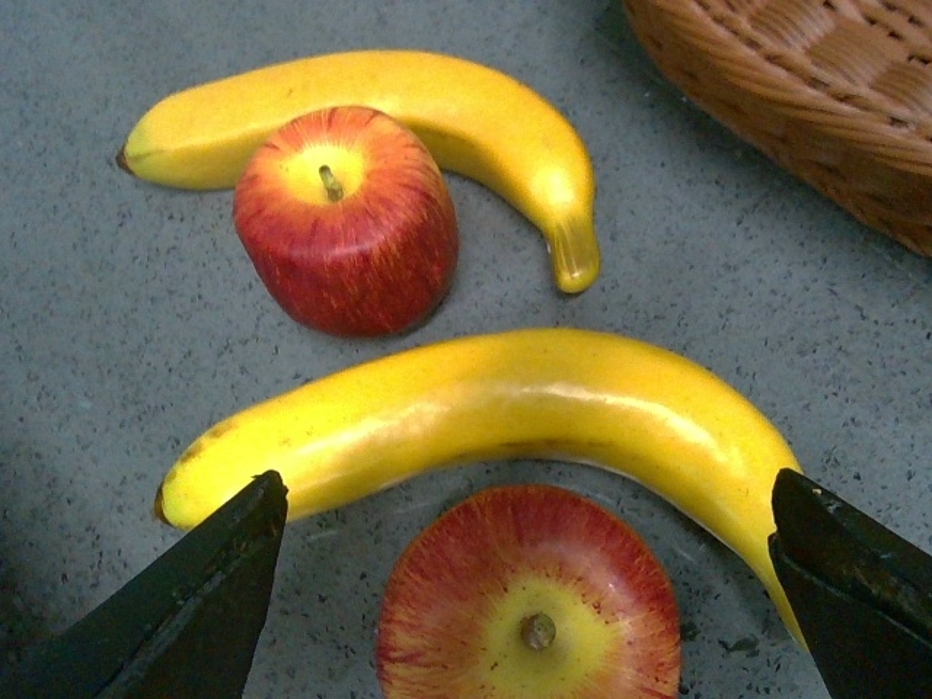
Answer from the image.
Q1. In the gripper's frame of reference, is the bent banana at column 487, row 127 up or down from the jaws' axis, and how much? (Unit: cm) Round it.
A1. Go 4 centimetres up.

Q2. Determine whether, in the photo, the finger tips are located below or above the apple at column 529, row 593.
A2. The finger tips appear above the apple at column 529, row 593 in the photo.

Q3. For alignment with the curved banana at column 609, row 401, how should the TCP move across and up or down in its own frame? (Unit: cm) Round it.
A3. Shift 3 centimetres right and 2 centimetres down.

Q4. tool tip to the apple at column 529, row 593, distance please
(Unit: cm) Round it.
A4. The apple at column 529, row 593 is 3 centimetres away.

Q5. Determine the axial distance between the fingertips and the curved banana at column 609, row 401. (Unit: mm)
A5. 55 millimetres ahead.

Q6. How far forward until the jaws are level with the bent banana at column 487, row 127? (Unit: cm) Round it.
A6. 14 centimetres ahead.

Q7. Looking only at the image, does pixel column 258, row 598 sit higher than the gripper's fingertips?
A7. Nope.

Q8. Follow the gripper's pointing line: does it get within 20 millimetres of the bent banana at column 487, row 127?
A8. nope

